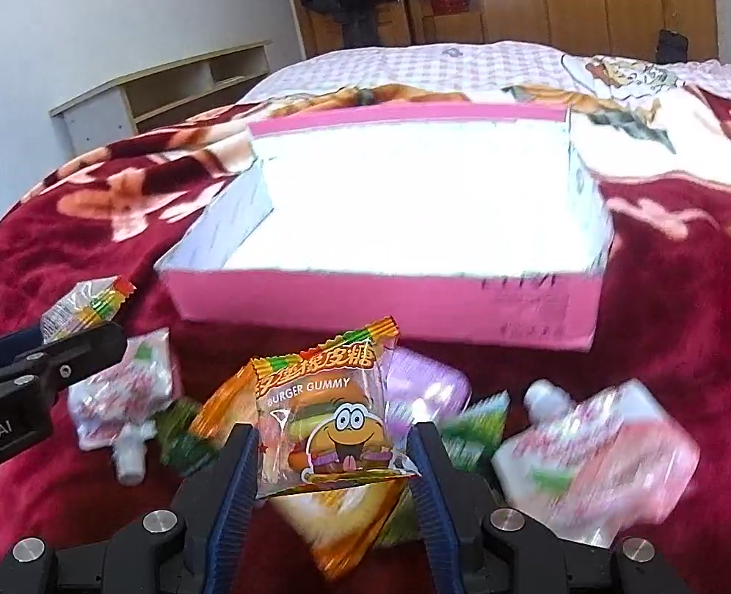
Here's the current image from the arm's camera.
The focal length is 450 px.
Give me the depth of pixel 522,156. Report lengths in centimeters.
About 32.6 centimeters.
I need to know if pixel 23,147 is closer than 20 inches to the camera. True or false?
False.
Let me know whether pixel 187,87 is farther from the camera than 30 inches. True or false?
True.
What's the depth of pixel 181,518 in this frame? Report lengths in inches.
About 2.8 inches.
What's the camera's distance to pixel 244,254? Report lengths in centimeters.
About 36.4 centimeters.
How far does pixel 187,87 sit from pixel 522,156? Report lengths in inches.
About 68.4 inches.
